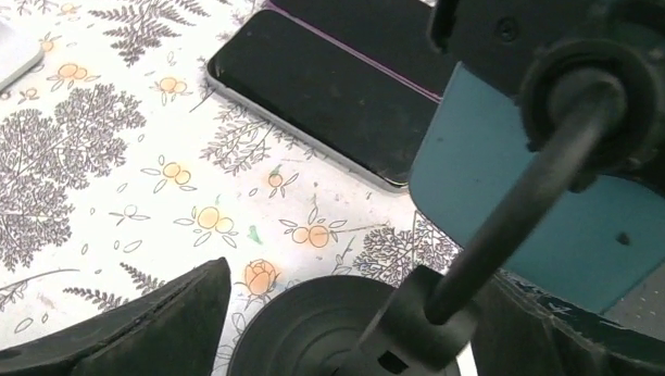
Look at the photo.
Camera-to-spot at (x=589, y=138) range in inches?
3.0 inches
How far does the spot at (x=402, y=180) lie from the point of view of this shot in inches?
10.7 inches
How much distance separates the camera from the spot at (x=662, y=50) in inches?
3.0 inches
